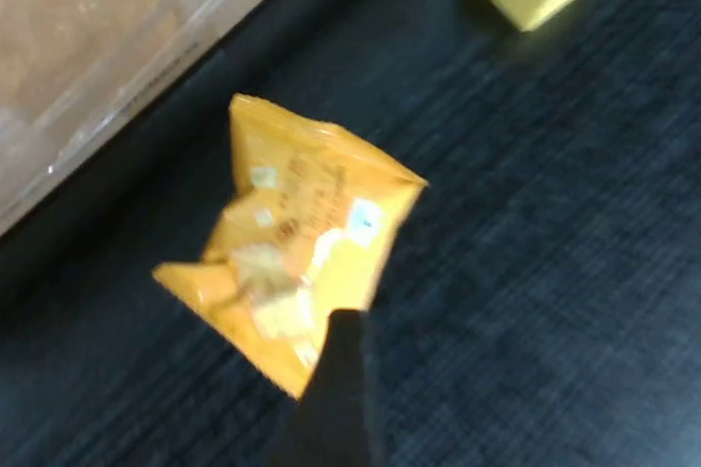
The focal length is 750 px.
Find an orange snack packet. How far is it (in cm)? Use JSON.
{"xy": [297, 249], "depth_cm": 23.9}
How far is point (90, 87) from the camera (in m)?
0.223
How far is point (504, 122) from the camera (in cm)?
28.0
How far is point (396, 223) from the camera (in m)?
0.271
